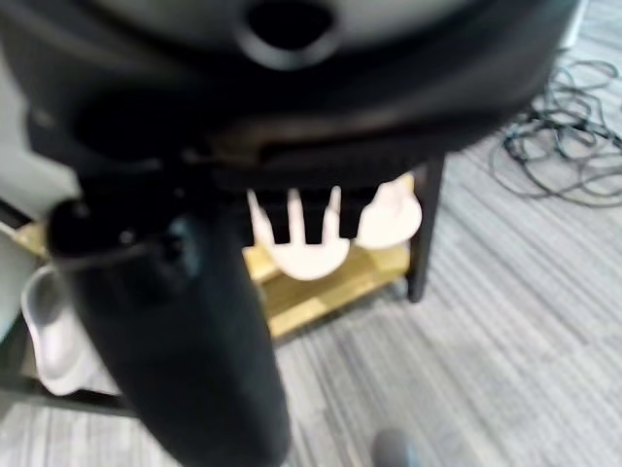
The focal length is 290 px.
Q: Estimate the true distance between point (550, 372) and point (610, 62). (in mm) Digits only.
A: 870
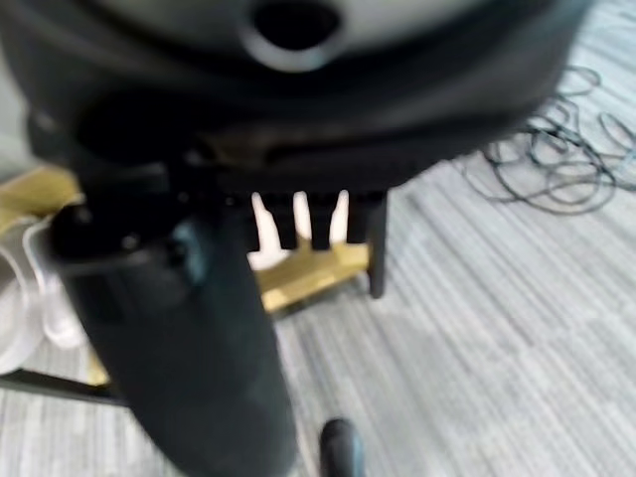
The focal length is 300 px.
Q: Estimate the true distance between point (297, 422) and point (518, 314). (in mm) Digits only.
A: 432
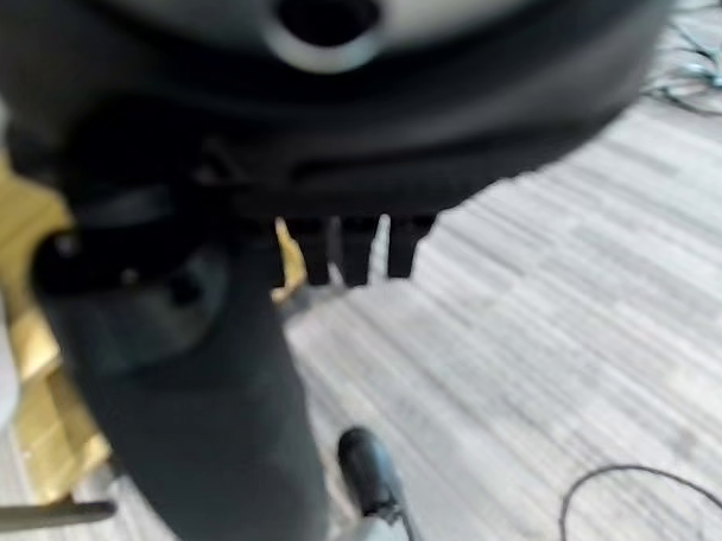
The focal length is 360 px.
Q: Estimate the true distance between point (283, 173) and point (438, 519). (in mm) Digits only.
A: 519
